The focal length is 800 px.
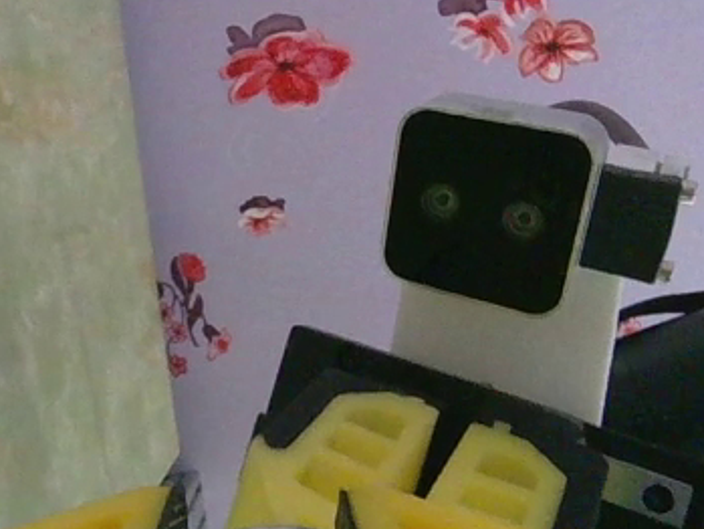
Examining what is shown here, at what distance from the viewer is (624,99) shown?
0.733 m

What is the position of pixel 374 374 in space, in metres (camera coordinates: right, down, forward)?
(0.005, 0.025, 0.182)

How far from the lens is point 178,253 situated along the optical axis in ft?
2.412

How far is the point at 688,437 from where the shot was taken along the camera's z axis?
9.29 inches

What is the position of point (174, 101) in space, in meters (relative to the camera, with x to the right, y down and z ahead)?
(-0.165, -0.151, 0.720)

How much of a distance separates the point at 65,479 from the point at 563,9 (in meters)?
0.570

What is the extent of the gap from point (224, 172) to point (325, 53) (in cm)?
14.3

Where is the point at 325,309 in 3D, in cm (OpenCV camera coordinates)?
(-2.6, 4.2, 74.7)

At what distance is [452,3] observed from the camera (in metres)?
0.718

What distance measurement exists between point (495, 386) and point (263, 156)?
1.841 ft

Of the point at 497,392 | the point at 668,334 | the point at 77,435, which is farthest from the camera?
the point at 77,435

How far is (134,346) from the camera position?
594 millimetres

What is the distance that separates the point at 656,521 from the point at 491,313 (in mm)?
55

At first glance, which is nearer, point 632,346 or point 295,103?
point 632,346

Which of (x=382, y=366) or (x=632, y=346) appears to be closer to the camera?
(x=382, y=366)

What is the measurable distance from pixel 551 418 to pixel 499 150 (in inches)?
2.23

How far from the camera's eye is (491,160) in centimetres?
17.3

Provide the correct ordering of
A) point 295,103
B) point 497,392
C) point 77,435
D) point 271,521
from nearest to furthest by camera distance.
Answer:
point 271,521 < point 497,392 < point 77,435 < point 295,103

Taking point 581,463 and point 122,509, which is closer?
point 122,509

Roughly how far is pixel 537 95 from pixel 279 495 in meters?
0.653

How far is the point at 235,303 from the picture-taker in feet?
2.437

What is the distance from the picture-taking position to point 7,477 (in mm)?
360

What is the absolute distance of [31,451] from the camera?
388 mm
